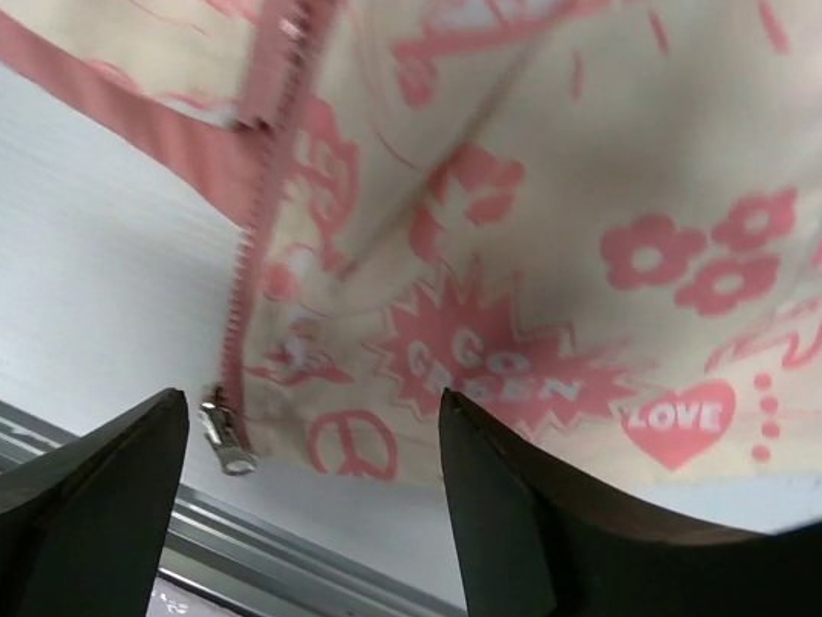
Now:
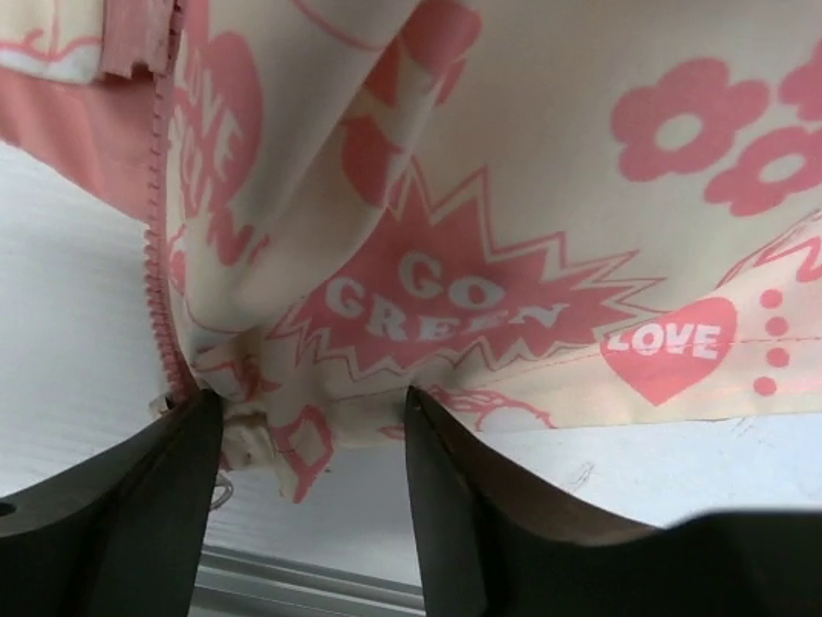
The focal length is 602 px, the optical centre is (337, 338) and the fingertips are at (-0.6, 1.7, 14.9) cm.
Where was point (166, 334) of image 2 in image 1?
[235, 330]
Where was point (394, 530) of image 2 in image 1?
[392, 531]
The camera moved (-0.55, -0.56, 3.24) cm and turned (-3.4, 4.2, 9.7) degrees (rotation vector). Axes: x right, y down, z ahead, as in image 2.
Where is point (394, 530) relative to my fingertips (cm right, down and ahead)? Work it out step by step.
Match in image 1: (392, 531)
Lens distortion: small
With the camera's turn undone = (392, 531) rotated by (3.4, -4.2, -9.7) degrees = (375, 483)
Shift in y = 483 - 530 = -47 px
Pixels from centre = 483 - 338 = 145 px
Depth = (focal length * move down - pixels from centre * move ahead) / shift = (602 * (-0.56) - 145 * 3.24) / (-47) = (-337.12 - 469.8) / (-47) = -806.92 / (-47) = 17.2 cm
Right of the camera = (x - centre x) * depth / focal length = (394 - 337) * 17.2 / 602 = 1.6 cm
Down from the camera = (y - centre y) * depth / focal length = (530 - 338) * 17.2 / 602 = 5.5 cm
Offset = (right, down, depth) - fingertips = (1.6, 5.5, 17.2) - (-0.6, 1.7, 14.9) = (2.2, 3.8, 2.3) cm
Between the fingers? no
